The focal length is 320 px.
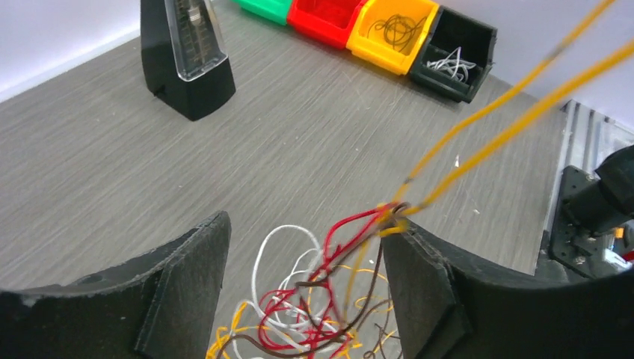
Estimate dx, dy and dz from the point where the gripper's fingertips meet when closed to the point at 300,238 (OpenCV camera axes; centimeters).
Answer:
(-1.6, 5.3, 24.4)

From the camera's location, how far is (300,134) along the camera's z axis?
48.6 centimetres

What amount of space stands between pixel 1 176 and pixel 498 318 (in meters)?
0.51

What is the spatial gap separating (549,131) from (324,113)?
435 millimetres

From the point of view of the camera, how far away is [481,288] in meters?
0.07

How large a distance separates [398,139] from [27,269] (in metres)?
0.49

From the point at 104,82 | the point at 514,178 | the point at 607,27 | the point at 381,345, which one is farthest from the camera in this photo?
the point at 607,27

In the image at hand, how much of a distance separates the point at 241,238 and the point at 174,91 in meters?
0.23

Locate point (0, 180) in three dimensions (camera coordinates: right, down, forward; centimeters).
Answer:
(-36.2, 0.0, 36.6)

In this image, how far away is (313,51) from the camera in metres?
0.60

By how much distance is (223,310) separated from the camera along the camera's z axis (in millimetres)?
334

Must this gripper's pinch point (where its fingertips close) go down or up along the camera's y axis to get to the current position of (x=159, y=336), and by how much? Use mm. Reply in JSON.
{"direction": "down", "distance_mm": 20}

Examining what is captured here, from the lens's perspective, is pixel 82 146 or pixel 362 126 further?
pixel 362 126

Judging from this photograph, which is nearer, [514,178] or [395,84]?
[514,178]

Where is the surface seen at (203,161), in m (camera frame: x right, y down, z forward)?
(-0.151, -0.024, 0.429)

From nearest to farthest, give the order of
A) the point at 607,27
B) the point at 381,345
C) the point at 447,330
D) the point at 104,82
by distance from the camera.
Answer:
the point at 447,330 → the point at 381,345 → the point at 104,82 → the point at 607,27

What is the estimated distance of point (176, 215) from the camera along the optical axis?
15.03 inches

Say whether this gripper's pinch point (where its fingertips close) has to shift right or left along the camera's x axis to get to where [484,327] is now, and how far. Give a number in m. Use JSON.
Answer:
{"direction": "right", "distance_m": 0.037}

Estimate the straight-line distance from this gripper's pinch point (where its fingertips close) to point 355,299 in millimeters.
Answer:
250

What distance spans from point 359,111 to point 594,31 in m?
0.47

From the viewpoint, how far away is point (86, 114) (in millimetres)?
437

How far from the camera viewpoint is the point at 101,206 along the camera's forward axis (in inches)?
14.62

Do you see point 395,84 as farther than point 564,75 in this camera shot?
No

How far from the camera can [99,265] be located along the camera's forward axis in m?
0.34

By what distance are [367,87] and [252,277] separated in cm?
38.3

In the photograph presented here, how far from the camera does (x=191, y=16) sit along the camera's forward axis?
1.243ft

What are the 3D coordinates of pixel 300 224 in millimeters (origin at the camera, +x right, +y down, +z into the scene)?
(-21, 56, 405)
